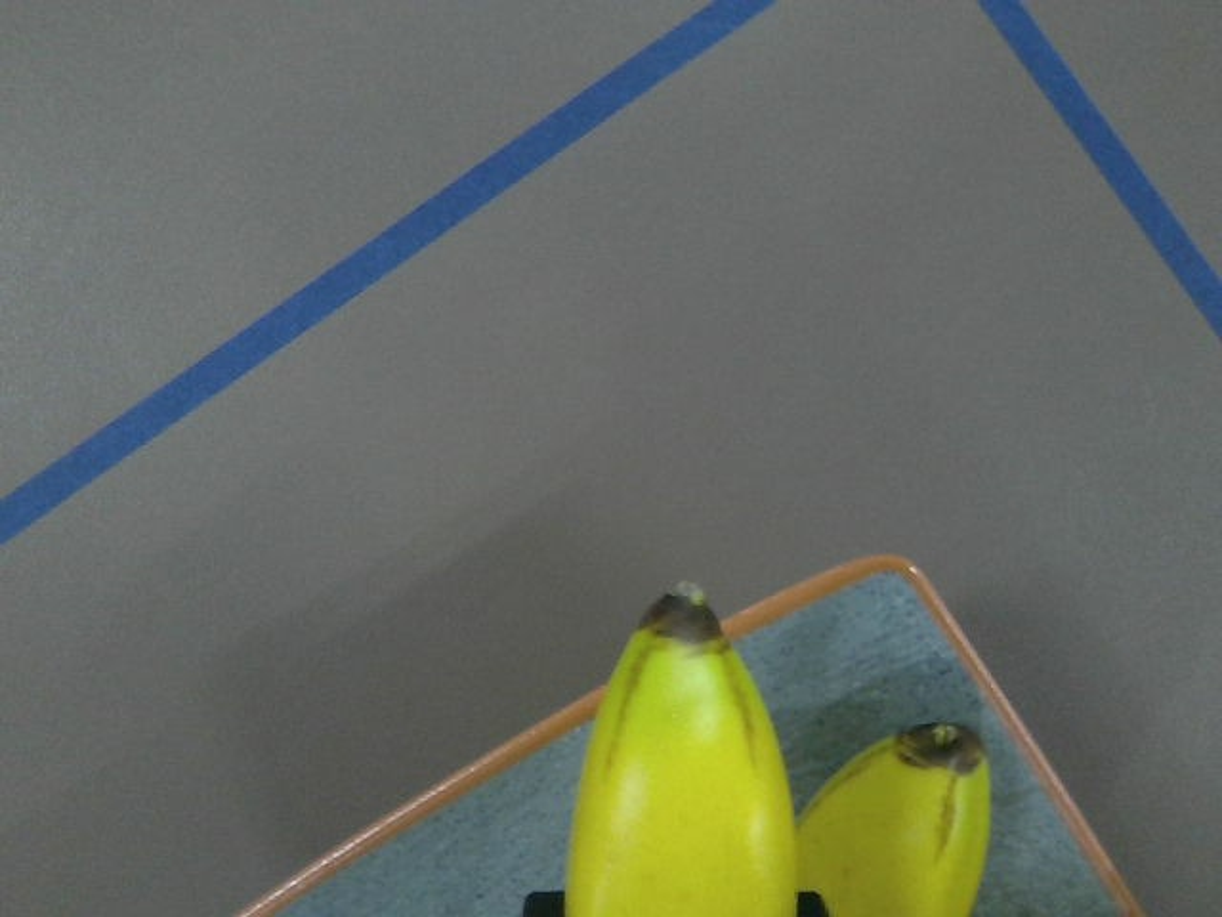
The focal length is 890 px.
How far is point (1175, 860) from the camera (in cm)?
24.7
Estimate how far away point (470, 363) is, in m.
0.248
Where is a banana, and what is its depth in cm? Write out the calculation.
Position in the image: (684, 810)
Opposite edges: (587, 749), (778, 749)
Size in pixels = 778 - 587 = 191 px
True size ≈ 2.9 cm
Distance = focal length × true size / size in pixels = 890 × 2.9 / 191 = 13.5 cm
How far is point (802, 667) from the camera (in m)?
0.187
